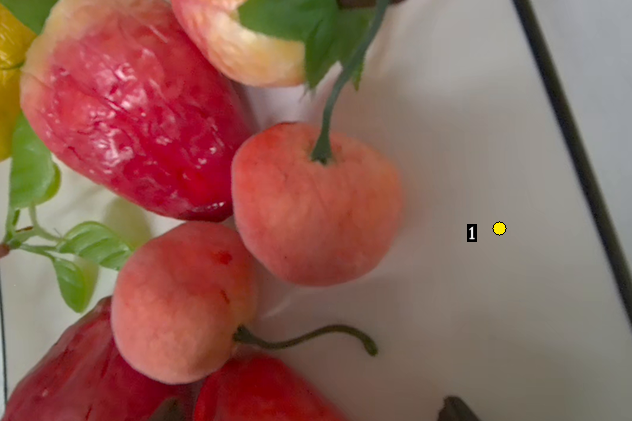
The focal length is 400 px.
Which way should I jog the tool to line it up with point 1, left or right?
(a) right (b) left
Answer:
(a) right
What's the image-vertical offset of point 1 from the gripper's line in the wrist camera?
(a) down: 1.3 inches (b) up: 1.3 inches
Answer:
(b) up: 1.3 inches
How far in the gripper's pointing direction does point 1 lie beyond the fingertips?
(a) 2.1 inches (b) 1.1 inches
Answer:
(b) 1.1 inches
